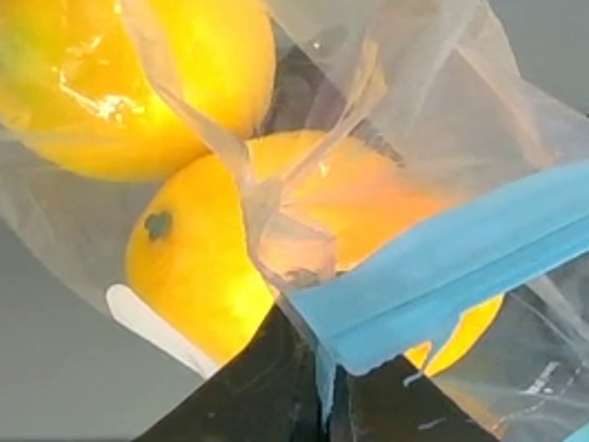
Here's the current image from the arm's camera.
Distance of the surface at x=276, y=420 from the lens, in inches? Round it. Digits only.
3
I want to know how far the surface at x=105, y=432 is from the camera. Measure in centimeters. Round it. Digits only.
32
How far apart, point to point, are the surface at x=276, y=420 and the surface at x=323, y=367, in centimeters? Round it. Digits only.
2
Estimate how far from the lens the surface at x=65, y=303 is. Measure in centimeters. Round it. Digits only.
30
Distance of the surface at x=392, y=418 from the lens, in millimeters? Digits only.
88
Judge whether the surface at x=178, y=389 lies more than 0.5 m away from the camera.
No
